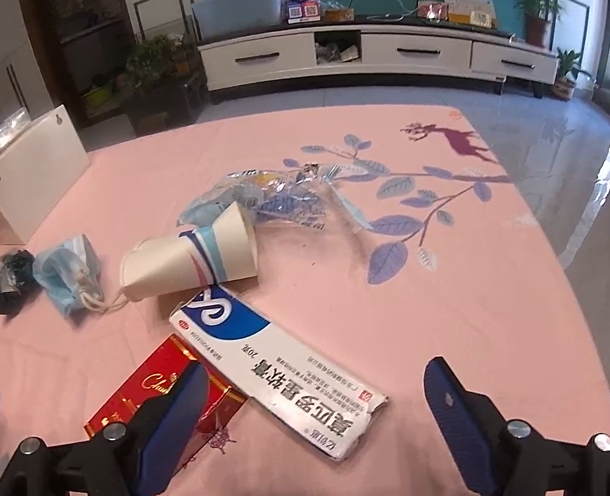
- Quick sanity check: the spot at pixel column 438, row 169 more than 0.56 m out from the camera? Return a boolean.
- false
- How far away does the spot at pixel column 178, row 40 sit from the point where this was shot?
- approximately 1.56 m
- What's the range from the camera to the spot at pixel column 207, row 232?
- approximately 0.20 m
